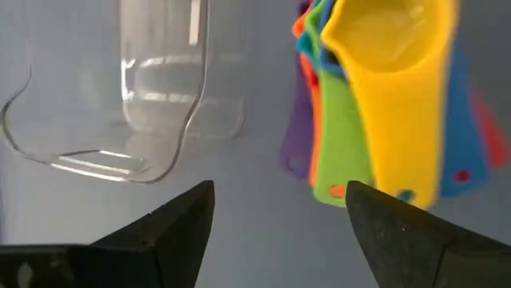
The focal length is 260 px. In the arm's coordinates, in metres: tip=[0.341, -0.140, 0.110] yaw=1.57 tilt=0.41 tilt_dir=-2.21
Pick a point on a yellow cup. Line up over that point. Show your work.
Yellow cup: at (391, 72)
Spot straight below the gripper: (309, 162)
Offset right in the image ≈ 0.047 m
Offset up in the image ≈ 0.055 m
Image right, in the arm's axes = (cos(yaw), sin(yaw)) = (cos(1.57), sin(1.57)) = (0.001, 1.000)
Image up, in the arm's axes = (-sin(yaw), cos(yaw)) = (-1.000, 0.001)
Move = offset right × image right + offset up × image up = 0.047 × (0.001, 1.000) + 0.055 × (-1.000, 0.001) = (-0.055, 0.047) m
New position = tip + move = (0.341, -0.140) + (-0.055, 0.047) = (0.286, -0.093) m
Length of the move = √((-0.055)² + 0.047²) = 0.072 m
Lined up before the move (within 0.02 m)? 0.072 ≥ 0.02, so no
